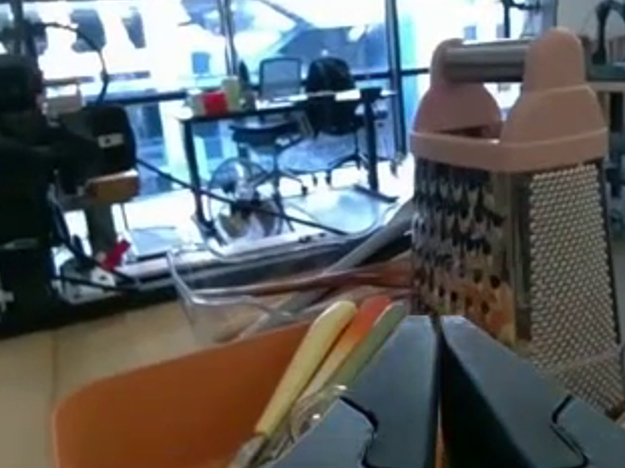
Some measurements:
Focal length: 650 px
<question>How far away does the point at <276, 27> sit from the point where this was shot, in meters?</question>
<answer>4.552 meters</answer>
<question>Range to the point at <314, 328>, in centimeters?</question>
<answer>43.1 centimeters</answer>
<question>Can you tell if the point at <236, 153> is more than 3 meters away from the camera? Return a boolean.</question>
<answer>true</answer>
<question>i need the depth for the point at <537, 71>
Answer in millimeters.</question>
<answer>330 millimeters</answer>
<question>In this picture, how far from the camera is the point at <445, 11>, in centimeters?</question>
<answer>469.1 centimeters</answer>
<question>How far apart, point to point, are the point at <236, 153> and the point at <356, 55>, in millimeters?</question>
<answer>1112 millimeters</answer>
